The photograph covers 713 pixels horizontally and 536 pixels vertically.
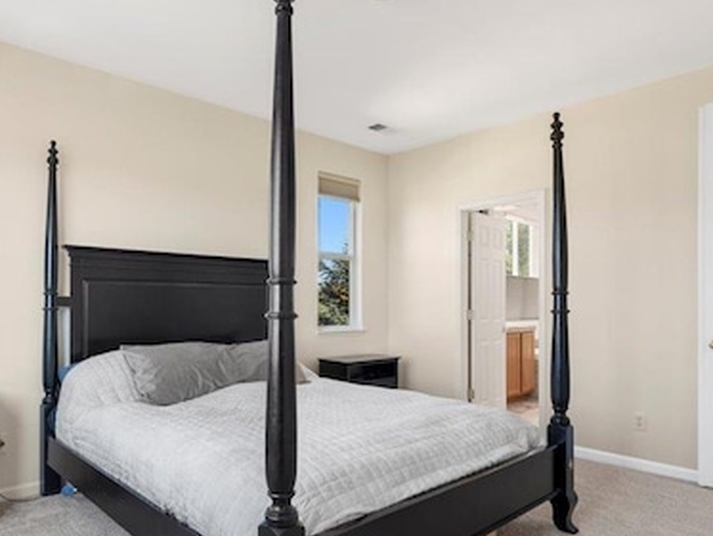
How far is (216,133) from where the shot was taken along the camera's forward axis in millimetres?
4084

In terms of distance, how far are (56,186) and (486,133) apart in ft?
11.5

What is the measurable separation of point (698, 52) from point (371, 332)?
10.5ft

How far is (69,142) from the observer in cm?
324

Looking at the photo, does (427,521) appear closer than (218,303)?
Yes

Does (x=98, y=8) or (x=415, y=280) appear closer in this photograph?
(x=98, y=8)

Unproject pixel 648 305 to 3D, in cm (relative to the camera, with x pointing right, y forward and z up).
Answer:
(200, 396, -28)

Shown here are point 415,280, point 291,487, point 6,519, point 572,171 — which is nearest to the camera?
point 291,487

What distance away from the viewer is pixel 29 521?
2504mm

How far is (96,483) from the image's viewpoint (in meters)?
2.28

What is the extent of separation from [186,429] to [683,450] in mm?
3356

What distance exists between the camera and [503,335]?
18.4 feet

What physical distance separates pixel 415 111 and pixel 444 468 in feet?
9.97

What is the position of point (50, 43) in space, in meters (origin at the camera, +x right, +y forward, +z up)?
(-1.83, 3.04, 1.33)

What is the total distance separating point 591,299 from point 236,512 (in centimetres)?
343

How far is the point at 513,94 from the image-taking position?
13.5 ft

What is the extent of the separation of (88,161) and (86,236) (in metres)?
0.49

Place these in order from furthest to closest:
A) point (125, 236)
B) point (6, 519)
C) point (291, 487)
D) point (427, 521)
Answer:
1. point (125, 236)
2. point (6, 519)
3. point (427, 521)
4. point (291, 487)

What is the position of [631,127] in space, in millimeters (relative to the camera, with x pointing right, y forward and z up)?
(1902, 4114, 968)

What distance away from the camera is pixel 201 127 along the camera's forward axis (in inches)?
157

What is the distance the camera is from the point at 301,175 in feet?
15.5

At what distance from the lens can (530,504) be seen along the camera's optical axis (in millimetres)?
2494

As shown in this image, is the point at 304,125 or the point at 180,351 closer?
the point at 180,351
